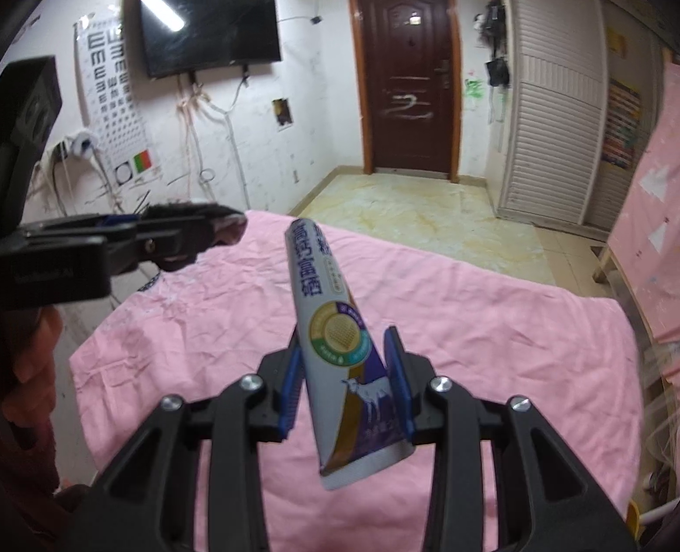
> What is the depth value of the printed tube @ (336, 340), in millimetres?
97 millimetres
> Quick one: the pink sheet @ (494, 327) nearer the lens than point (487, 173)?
yes
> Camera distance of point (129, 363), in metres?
0.204 metres
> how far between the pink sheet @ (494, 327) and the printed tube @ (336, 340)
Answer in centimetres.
17.9 centimetres
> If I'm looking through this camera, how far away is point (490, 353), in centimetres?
19.1 centimetres
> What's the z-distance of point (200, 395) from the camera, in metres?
0.184 metres
